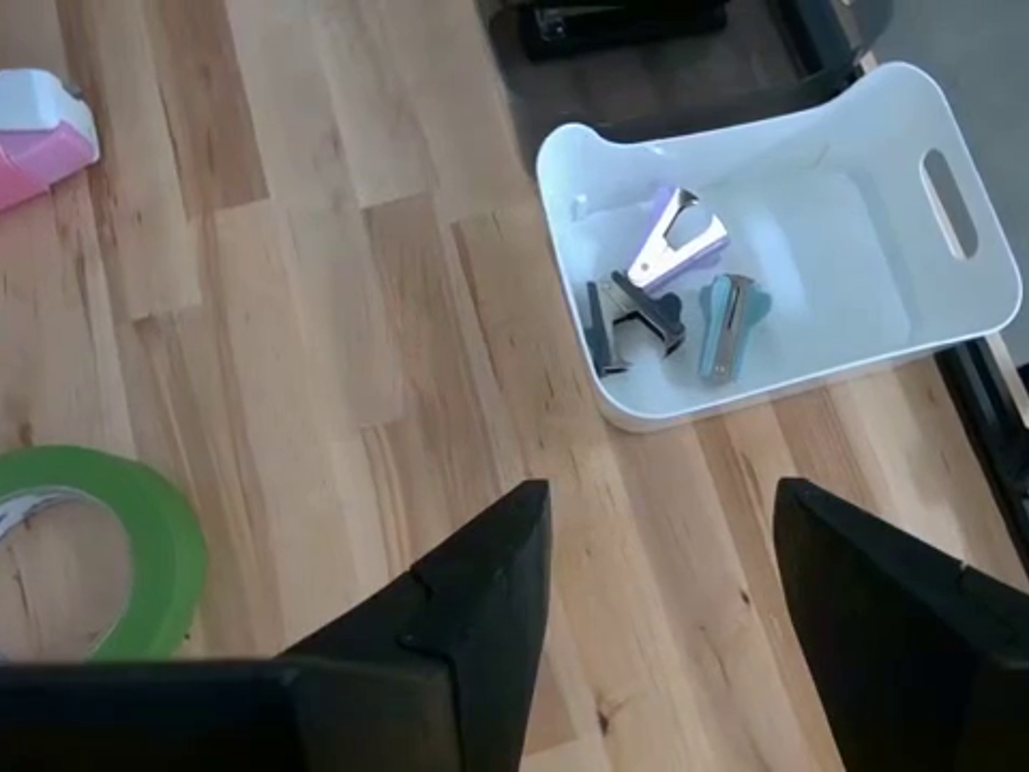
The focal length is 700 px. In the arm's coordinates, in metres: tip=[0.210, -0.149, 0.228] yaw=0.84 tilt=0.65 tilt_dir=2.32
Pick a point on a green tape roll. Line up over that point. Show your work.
Green tape roll: pixel (33, 479)
Where the gripper would land: (591, 563)
Offset right in the picture: about -0.253 m
Offset up in the picture: about 0.032 m
Picture right, in the arm's axes = (cos(yaw), sin(yaw)) = (cos(0.84), sin(0.84)) = (0.667, 0.745)
Picture up, in the arm's axes = (-sin(yaw), cos(yaw)) = (-0.745, 0.667)
Move = offset right * picture right + offset up * picture up = -0.253 * (0.667, 0.745) + 0.032 * (-0.745, 0.667) = (-0.193, -0.167) m
Target = tip + move = (0.210, -0.149) + (-0.193, -0.167) = (0.017, -0.316) m
Length of the move = sqrt((-0.193)^2 + (-0.167)^2) = 0.255 m
Lined up before moving (within 0.02 m)? 0.255 >= 0.02, so no
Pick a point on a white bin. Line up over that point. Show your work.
White bin: pixel (890, 281)
Where the gripper would land: (591, 563)
Offset right in the picture: about 0.163 m
Offset up in the picture: about 0.151 m
Picture right, in the arm's axes = (cos(yaw), sin(yaw)) = (cos(0.84), sin(0.84)) = (0.667, 0.745)
Picture up, in the arm's axes = (-sin(yaw), cos(yaw)) = (-0.745, 0.667)
Move = offset right * picture right + offset up * picture up = 0.163 * (0.667, 0.745) + 0.151 * (-0.745, 0.667) = (-0.004, 0.222) m
Target = tip + move = (0.210, -0.149) + (-0.004, 0.222) = (0.206, 0.073) m
Length of the move = sqrt((-0.004)^2 + 0.222^2) = 0.222 m
Lined up before moving (within 0.02 m)? 0.222 >= 0.02, so no
